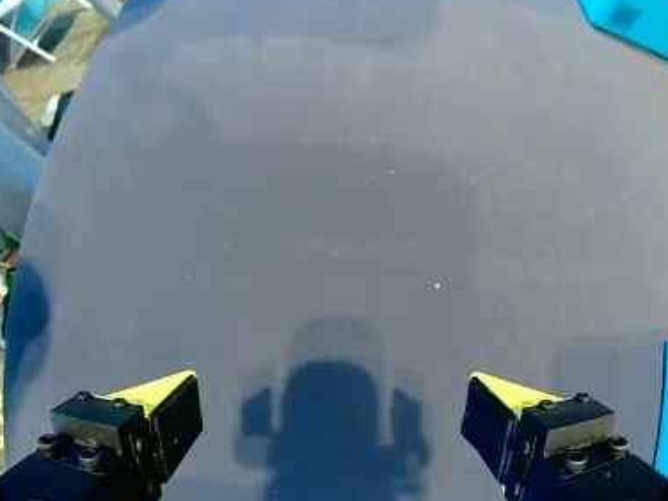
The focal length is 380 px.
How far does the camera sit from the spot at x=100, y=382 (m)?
0.253 meters

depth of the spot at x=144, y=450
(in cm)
7.2 centimeters

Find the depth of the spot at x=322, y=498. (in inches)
9.1 inches

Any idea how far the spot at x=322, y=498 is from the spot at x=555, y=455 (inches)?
8.8 inches

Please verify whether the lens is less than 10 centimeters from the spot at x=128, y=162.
no

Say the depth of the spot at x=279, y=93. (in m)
0.318 meters

